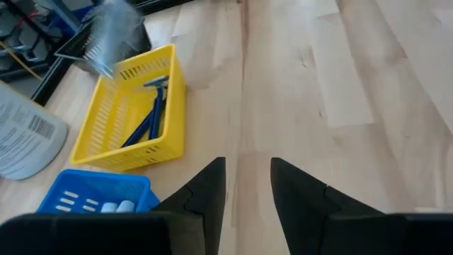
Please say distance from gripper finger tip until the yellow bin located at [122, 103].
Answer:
10.5 in
